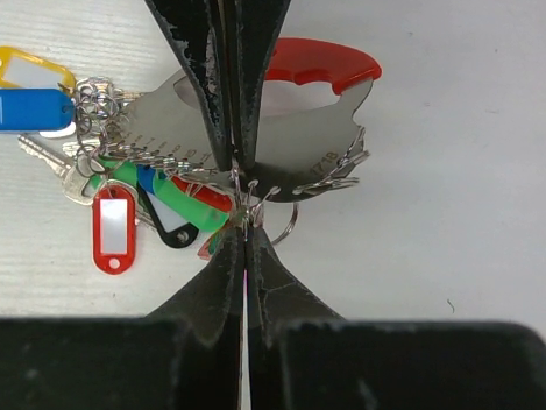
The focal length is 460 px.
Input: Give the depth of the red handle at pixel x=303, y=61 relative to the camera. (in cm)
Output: 18.0
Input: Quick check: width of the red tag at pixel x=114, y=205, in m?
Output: 0.022
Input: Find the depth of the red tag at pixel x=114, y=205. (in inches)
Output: 9.6
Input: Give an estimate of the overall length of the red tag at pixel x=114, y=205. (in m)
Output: 0.048
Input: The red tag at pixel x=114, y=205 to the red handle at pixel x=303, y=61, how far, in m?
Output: 0.128
